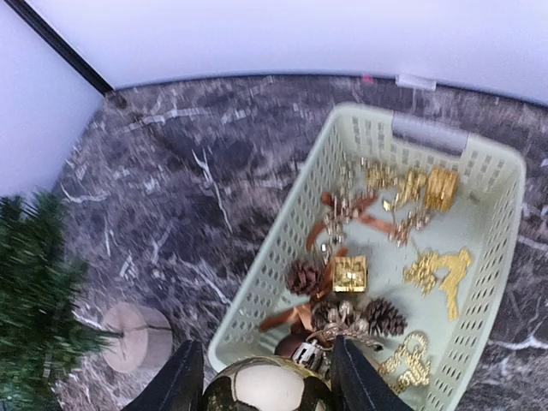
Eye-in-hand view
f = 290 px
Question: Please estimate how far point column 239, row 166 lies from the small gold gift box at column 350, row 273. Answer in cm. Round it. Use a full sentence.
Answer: distance from point column 239, row 166 to the small gold gift box at column 350, row 273 is roughly 23 centimetres

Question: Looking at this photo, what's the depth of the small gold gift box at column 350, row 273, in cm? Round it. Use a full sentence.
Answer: The z-distance from the camera to the small gold gift box at column 350, row 273 is 27 centimetres.

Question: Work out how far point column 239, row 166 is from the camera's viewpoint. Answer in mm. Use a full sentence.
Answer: From the lens, point column 239, row 166 is about 423 millimetres away.

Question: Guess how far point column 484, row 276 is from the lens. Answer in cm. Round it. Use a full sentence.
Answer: Looking through the camera, point column 484, row 276 is about 22 centimetres away.

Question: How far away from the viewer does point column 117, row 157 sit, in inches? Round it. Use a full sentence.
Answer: The distance between the lens and point column 117, row 157 is 22 inches.

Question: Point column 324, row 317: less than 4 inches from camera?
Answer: no

